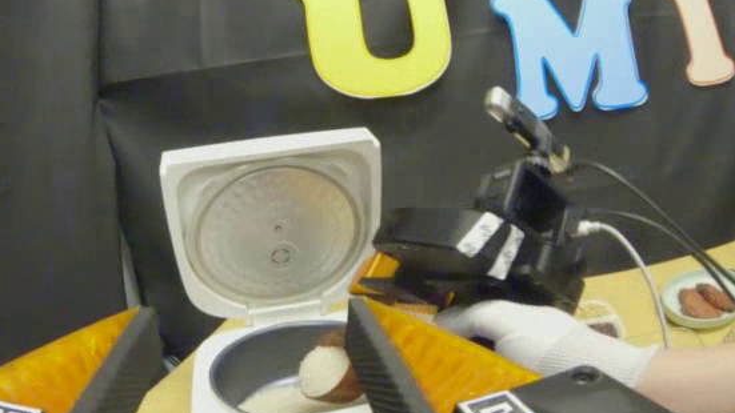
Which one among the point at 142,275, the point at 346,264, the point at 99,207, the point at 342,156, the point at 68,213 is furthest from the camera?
the point at 142,275

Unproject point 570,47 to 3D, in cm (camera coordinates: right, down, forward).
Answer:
(48.4, -36.0, 82.9)

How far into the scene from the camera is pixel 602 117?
86.2 centimetres

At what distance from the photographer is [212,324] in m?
1.02

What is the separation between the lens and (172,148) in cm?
89.6

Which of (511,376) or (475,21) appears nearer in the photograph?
(511,376)

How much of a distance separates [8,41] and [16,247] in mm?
485

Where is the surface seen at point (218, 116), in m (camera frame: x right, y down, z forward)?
(-0.332, -0.225, 0.886)

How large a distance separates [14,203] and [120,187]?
12.44 inches

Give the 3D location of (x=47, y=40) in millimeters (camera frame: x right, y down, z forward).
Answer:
(-677, -386, 653)

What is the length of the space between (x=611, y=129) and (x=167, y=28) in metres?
1.09

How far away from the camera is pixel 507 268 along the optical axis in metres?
0.23

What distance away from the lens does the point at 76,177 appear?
78.0 cm

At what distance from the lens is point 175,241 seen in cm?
45.3

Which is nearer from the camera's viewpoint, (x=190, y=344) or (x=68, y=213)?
(x=68, y=213)

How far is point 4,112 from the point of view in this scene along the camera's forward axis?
578 mm

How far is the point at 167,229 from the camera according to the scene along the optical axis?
95.5 cm

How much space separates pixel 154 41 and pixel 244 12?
0.24 m

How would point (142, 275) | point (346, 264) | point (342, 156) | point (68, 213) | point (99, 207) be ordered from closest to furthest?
1. point (342, 156)
2. point (346, 264)
3. point (68, 213)
4. point (99, 207)
5. point (142, 275)

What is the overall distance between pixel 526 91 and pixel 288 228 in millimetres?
644

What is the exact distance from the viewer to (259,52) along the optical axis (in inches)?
33.81

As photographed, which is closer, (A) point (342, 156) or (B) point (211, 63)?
(A) point (342, 156)

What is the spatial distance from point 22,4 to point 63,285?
2.345 feet
